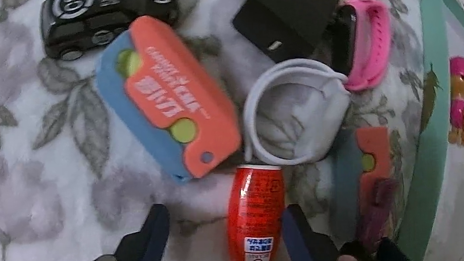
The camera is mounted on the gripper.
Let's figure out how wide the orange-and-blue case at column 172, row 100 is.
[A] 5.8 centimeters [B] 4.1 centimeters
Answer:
B
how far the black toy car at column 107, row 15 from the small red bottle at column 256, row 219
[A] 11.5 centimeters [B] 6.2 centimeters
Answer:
A
